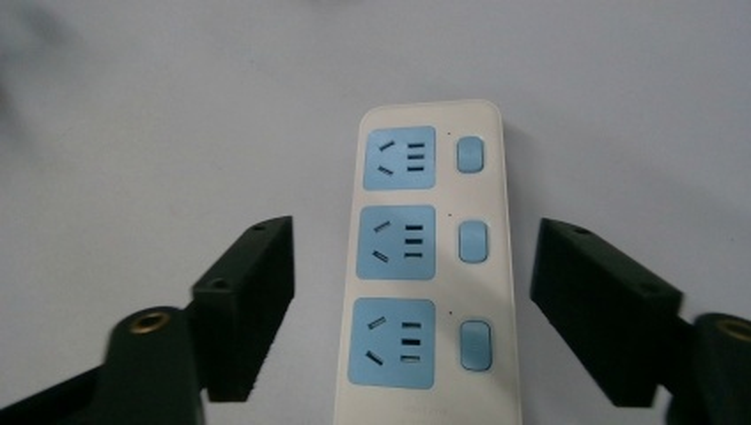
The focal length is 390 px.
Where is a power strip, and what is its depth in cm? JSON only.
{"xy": [429, 367], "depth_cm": 14.8}
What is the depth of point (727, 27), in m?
0.202
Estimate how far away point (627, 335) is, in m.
0.073
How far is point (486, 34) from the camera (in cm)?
23.5
